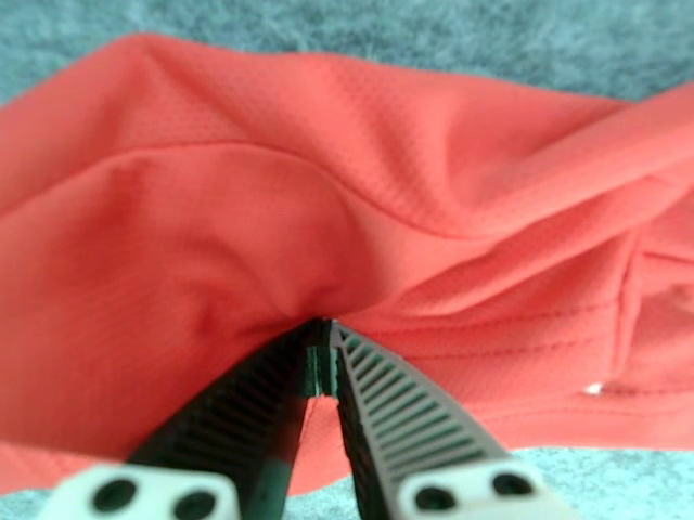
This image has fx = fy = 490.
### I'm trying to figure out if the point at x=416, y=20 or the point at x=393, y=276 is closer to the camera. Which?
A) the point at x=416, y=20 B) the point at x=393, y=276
A

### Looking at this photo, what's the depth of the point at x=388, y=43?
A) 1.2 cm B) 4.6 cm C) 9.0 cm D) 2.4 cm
C

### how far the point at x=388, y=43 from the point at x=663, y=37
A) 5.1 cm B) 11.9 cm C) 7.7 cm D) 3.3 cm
A

